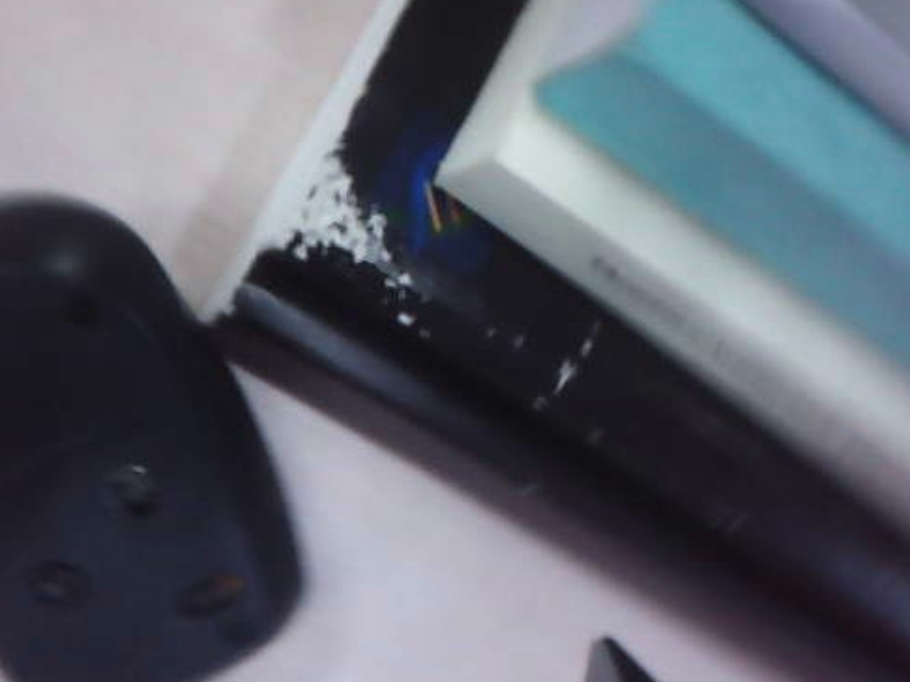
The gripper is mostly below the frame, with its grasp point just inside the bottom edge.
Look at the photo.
**Question:** What's the approach distance from the fingertips to the black mouse at [38, 409]?
**Answer:** 4.2 centimetres

**Question:** The black mouse at [38, 409] on the left side of the tool? True or false?
**Answer:** true

**Question:** From the wrist camera's point of view, how high or low is the black mouse at [38, 409] relative to the gripper's aim?
**Answer:** up: 0.2 centimetres

